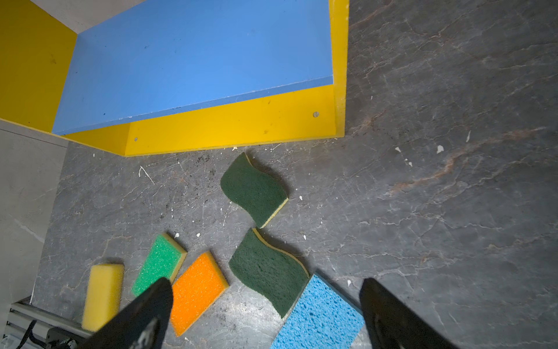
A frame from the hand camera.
In the photo, is the light blue sponge at (324, 322) right or left of the blue board at (177, 56)? Right.
Considering the green sponge at (248, 187) and the orange sponge at (198, 287), which is farther from the gripper's fingertip position? The orange sponge.
Does a 5 centimetres forward stroke of the gripper carry the fingertips past the light blue sponge at (324, 322)? Write 1 for yes and 0 for no. 0
